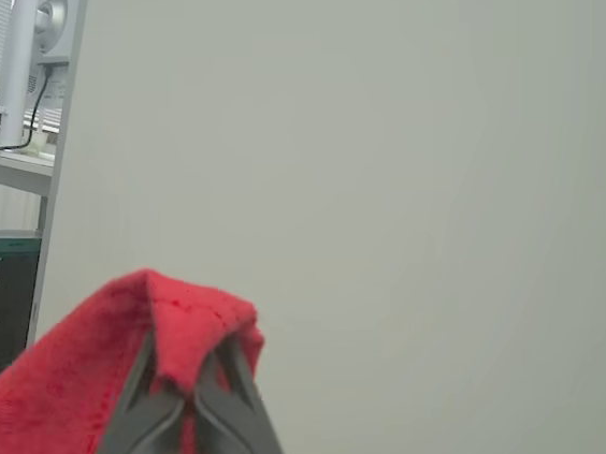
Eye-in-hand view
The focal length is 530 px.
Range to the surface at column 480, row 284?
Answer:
Roughly 23.1 inches.
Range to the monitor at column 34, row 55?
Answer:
Roughly 37.0 inches.
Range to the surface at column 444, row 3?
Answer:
Roughly 23.7 inches.
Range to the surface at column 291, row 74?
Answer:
Roughly 27.4 inches.
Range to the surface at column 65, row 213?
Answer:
Roughly 35.4 inches.
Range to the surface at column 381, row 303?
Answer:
Roughly 24.9 inches.
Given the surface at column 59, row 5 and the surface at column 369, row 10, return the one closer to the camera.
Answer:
The surface at column 369, row 10.
